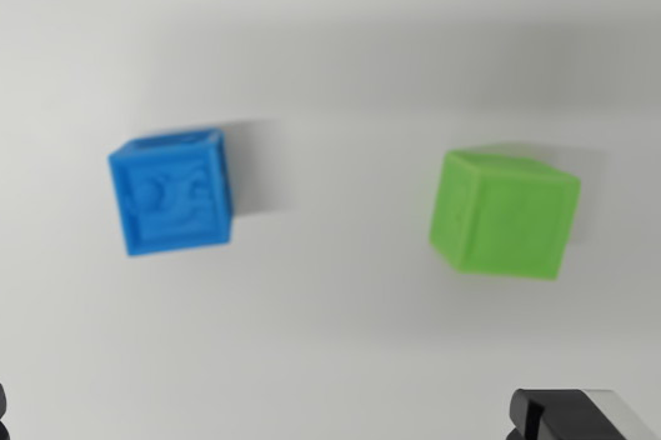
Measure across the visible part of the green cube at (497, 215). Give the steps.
Actual size ≈ 7.5 cm
Opposite edges: (433, 205), (571, 228)
Apparent size = √((571 − 433)² + (228 − 205)²) = 140 px
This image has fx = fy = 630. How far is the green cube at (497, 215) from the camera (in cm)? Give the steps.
Depth = focal length × actual size / apparent size = 630 × 7.5 / 140 = 33.8 cm
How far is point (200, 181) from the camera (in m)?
0.321
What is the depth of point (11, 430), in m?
0.410
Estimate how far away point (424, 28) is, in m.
0.350
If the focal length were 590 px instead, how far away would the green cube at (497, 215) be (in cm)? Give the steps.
Depth = focal length × actual size / apparent size = 590 × 7.5 / 140 = 31.6 cm
